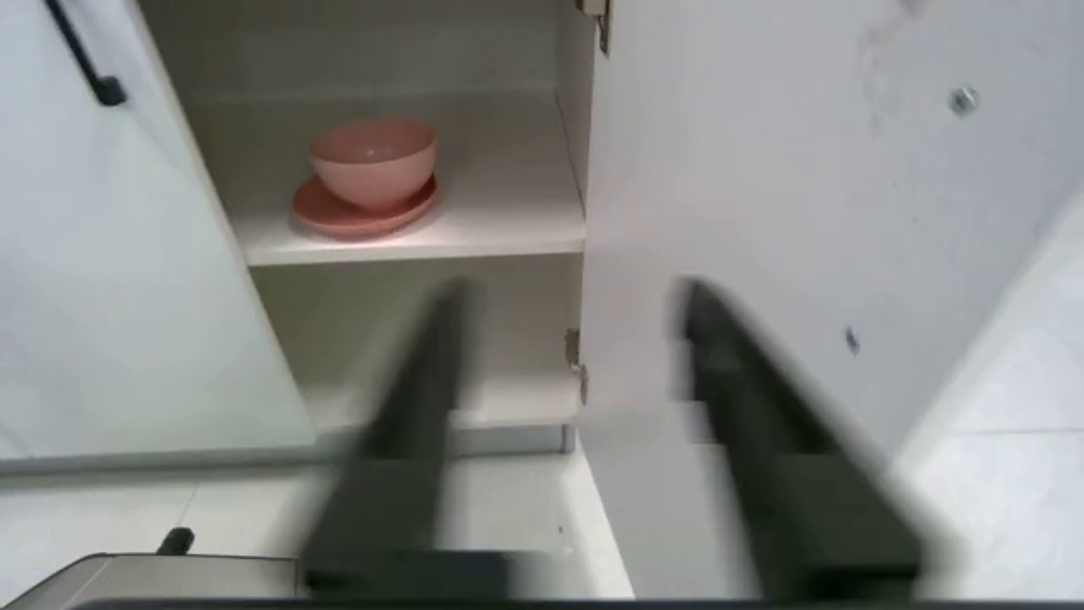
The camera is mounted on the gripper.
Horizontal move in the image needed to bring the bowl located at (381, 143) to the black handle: left.
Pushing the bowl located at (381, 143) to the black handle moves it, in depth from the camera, closer
